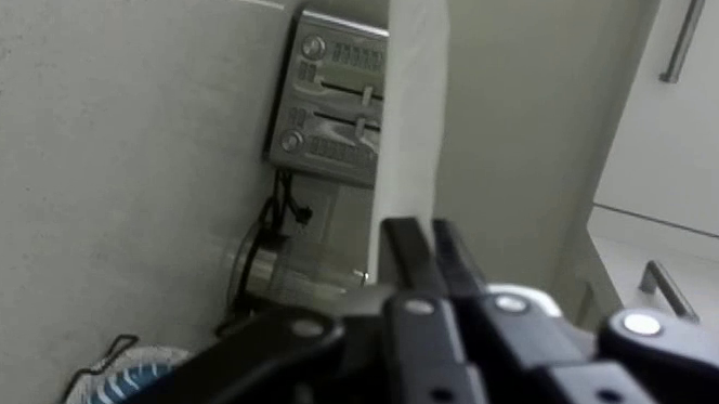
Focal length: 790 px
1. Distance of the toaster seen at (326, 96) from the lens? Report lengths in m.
Roughly 1.187 m from the viewpoint.
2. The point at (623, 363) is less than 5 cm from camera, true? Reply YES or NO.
NO
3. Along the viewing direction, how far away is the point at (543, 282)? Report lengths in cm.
Roughly 149.7 cm.
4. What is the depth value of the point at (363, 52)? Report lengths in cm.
Somewhere near 116.9 cm.
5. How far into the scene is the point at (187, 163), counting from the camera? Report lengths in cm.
It's about 89.0 cm away.
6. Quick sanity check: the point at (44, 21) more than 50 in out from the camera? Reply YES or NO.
NO
